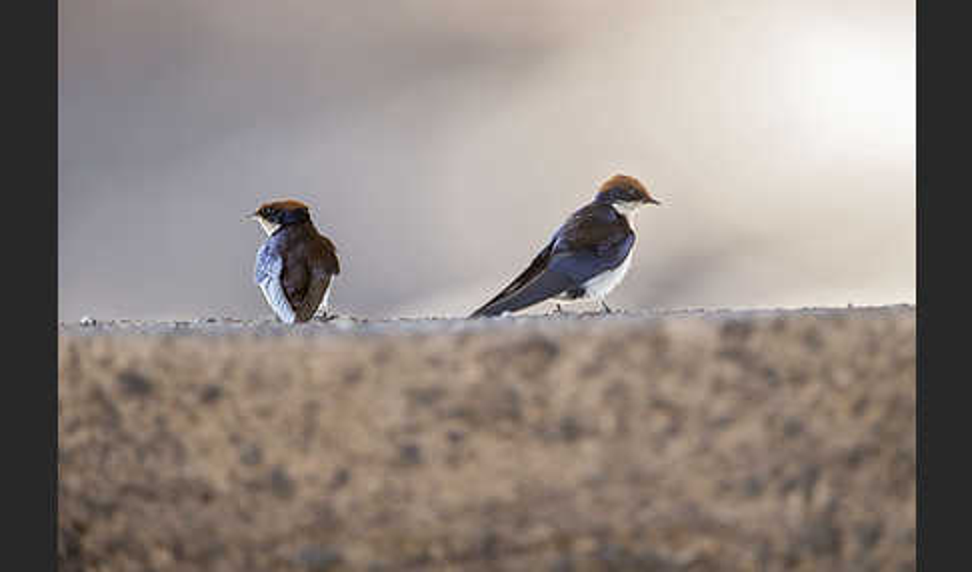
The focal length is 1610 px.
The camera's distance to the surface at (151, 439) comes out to 65.3 centimetres.
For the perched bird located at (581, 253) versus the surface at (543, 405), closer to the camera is the surface at (543, 405).
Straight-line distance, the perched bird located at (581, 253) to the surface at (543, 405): 30.6 centimetres.
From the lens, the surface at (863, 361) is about 65.5 centimetres away.
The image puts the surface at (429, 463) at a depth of 63.7 centimetres.
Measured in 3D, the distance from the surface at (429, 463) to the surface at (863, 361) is 18.1 centimetres.
